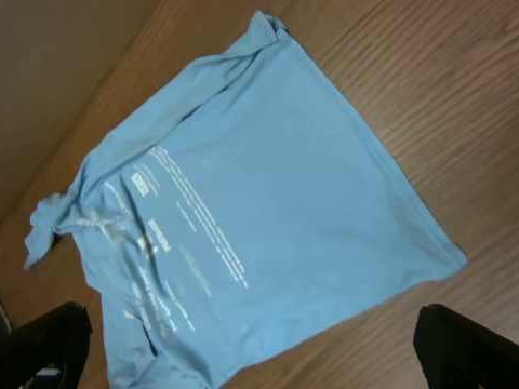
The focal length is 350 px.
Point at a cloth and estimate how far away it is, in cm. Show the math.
Location: (241, 212)
Opposite edges: (134, 112), (302, 340)
Size in pixels = sqrt((302 - 134)^2 + (340 - 112)^2) = 283 px
Real size ≈ 42.6 cm
Distance from the camera = focal length * real size / size in pixels = 350 * 42.6 / 283 = 52.7 cm
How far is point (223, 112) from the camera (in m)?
0.500
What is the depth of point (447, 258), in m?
0.389
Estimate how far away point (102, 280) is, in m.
0.600
